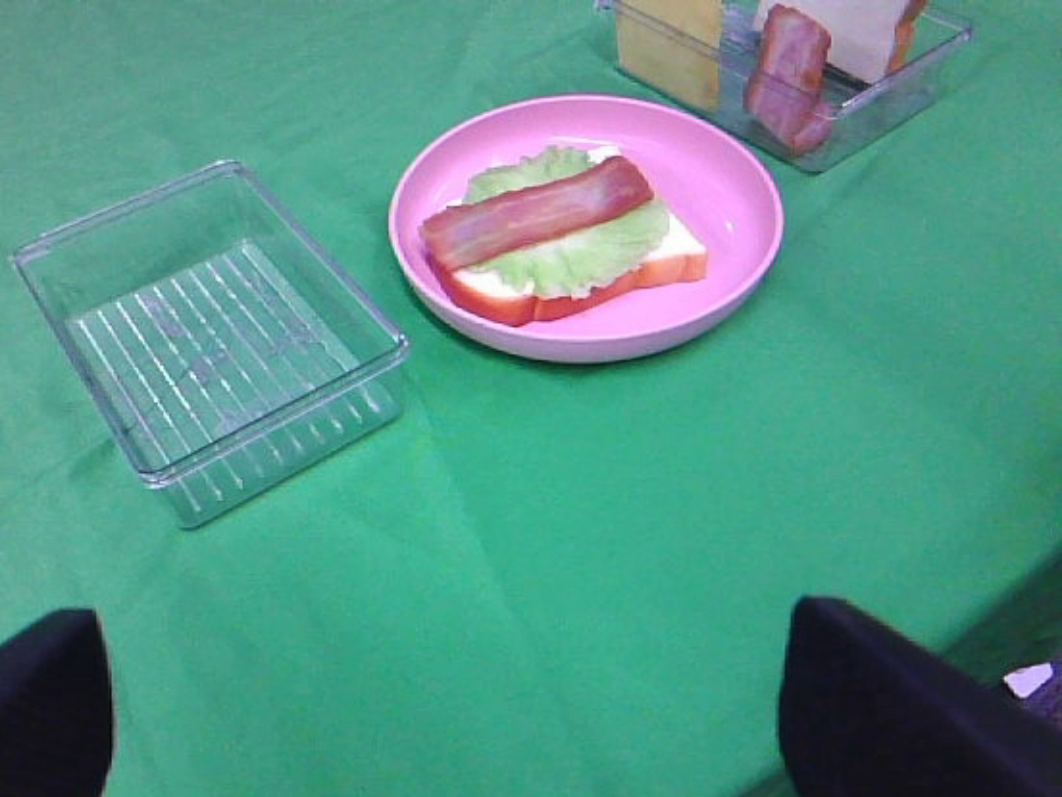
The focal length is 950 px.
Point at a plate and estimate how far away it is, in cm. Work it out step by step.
Pixel: (701, 172)
Edge pixels: (389, 229), (782, 229)
Apparent span = 782 - 389 = 393 px
Real span: about 20.8 cm
Distance from the camera = focal length * real span / apparent span = 950 * 20.8 / 393 = 50.3 cm
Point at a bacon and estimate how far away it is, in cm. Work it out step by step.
Pixel: (460, 235)
Edge pixels: (427, 247), (641, 177)
Apparent span = sqrt((641 - 427)^2 + (247 - 177)^2) = 225 px
Real span: about 12.5 cm
Distance from the camera = focal length * real span / apparent span = 950 * 12.5 / 225 = 52.8 cm
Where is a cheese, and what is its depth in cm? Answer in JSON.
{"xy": [680, 66], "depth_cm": 61.1}
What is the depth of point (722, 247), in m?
0.52
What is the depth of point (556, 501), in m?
0.43
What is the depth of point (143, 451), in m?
0.47
